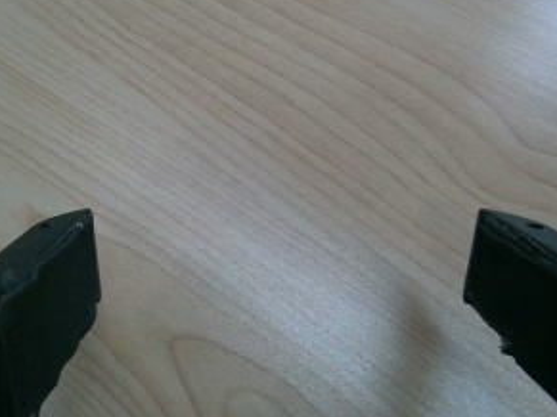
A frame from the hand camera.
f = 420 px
| estimated depth of point x=536, y=88 | 6.2 in |
| more distant of point x=536, y=303 / point x=412, y=257 | point x=412, y=257 |
| point x=211, y=261 camera distance | 4.7 in |
| point x=194, y=121 observed depth | 5.5 in |
| point x=374, y=240 distance from viewpoint | 4.9 in |
| point x=190, y=121 distance from lens | 5.5 in |
